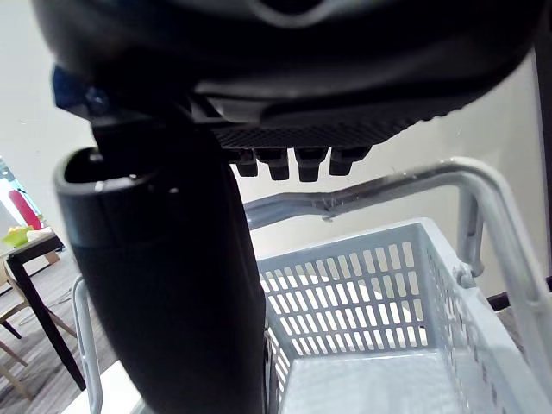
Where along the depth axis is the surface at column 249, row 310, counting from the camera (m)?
Roughly 0.070m from the viewpoint.
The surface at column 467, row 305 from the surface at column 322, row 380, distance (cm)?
Estimated: 28.0cm.
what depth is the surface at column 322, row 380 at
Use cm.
38.9cm, roughly.
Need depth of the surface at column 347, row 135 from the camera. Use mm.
About 68mm.
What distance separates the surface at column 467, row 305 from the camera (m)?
About 0.190m from the camera.
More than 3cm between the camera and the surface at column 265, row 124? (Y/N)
Y
